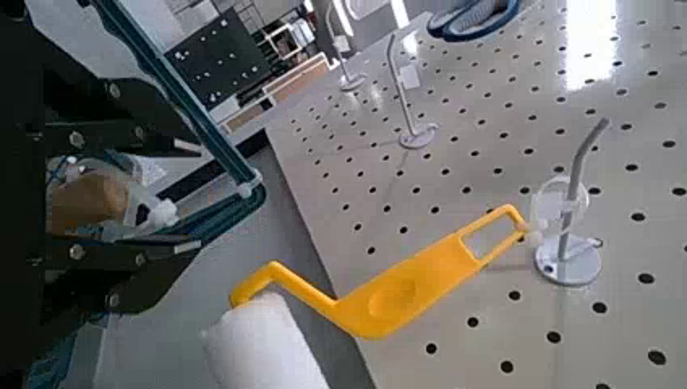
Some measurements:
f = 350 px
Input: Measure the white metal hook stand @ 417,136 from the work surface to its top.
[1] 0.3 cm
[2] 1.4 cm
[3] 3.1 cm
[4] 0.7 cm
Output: 3
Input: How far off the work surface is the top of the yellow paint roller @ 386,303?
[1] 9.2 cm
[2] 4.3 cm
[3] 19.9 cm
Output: 1
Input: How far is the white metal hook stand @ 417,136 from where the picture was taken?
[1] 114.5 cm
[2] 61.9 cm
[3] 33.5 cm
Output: 3
